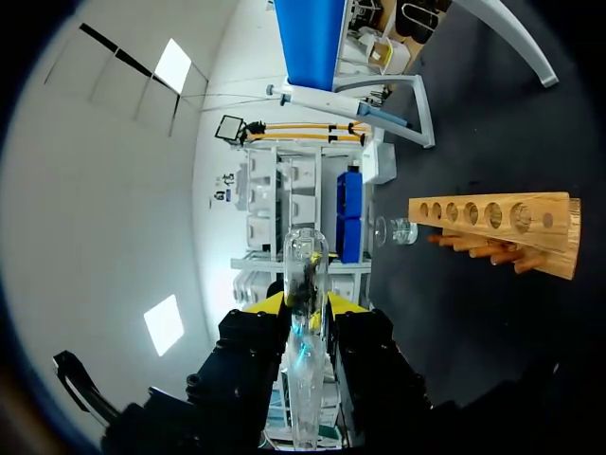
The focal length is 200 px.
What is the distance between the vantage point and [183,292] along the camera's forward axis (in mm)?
2143

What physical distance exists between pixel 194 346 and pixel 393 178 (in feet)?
10.47

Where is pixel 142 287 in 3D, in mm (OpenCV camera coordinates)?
(-1663, 674, 1422)

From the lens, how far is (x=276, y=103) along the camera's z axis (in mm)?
2286

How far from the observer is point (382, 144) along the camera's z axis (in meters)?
0.49

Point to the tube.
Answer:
[305,275]

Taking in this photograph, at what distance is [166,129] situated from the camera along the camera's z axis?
1680 millimetres

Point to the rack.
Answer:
[492, 227]

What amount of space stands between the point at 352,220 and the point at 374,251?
1100 mm

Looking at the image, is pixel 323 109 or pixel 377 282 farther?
pixel 377 282

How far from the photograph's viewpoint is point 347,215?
5.775 ft

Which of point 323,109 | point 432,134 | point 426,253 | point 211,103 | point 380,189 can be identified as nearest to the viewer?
point 323,109

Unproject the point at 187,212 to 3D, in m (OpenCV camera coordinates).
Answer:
(-1.593, -0.109, 2.314)

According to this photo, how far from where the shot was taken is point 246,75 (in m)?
2.27

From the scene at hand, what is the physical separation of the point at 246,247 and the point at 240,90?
220.7 cm

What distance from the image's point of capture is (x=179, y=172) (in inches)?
81.69

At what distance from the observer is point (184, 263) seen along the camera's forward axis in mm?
2222

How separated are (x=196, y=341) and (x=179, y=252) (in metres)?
1.41

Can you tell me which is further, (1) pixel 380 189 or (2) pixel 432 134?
(1) pixel 380 189
